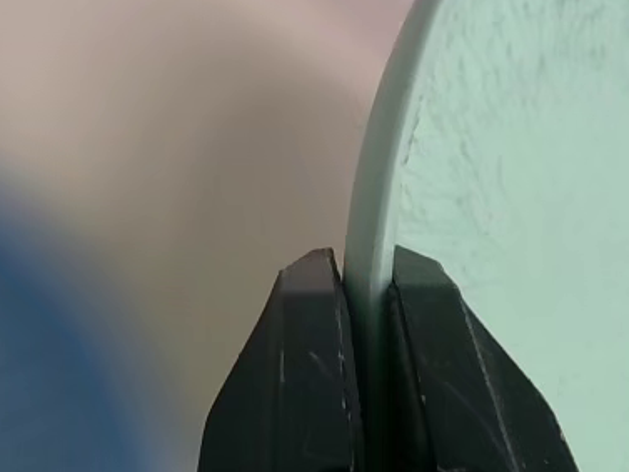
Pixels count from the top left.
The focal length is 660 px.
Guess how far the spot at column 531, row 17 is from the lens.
From where the picture was taken, the spot at column 531, row 17 is about 13.7 cm away.
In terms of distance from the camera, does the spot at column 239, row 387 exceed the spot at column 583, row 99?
no
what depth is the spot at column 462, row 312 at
The spot at column 462, row 312 lies at roughly 7.7 cm from the camera.
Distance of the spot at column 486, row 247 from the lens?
The camera depth at the spot at column 486, row 247 is 12.8 cm.
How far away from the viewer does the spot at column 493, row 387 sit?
The z-distance from the camera to the spot at column 493, row 387 is 6.9 cm.
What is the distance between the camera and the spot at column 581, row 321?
Looking through the camera, the spot at column 581, row 321 is about 14.5 cm away.
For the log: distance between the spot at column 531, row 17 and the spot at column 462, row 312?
The real-world distance between the spot at column 531, row 17 and the spot at column 462, row 312 is approximately 8.6 cm.
